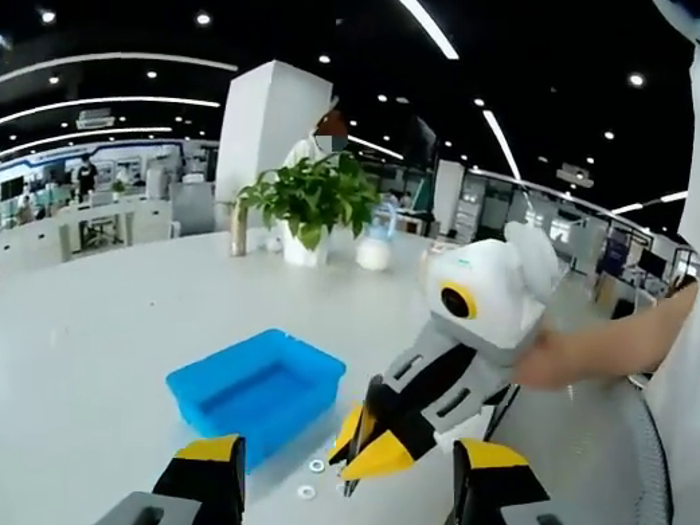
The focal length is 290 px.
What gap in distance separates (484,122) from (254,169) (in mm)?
3374

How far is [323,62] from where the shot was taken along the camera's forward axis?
2801 mm

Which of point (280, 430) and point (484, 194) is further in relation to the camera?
point (484, 194)

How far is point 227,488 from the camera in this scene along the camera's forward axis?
59mm

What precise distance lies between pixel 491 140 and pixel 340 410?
5222 millimetres

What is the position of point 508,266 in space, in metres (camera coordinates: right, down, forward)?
(0.093, 0.000, 0.149)

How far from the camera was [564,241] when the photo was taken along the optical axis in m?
4.328

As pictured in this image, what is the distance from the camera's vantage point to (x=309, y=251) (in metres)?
0.826

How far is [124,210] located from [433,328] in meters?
2.917

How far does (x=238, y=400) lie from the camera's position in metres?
0.284

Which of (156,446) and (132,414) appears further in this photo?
(132,414)

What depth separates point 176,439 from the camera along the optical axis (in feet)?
0.686

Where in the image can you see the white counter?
[67,343]

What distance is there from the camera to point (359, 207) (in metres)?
0.761

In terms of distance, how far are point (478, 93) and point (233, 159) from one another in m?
3.119

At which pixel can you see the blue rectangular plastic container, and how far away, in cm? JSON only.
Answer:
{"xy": [255, 383], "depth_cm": 32.0}

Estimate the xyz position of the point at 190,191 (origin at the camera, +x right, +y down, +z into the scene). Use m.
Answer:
(-1.508, -0.729, 2.343)

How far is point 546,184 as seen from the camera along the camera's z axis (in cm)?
468.2

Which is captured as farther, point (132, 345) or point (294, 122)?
point (294, 122)
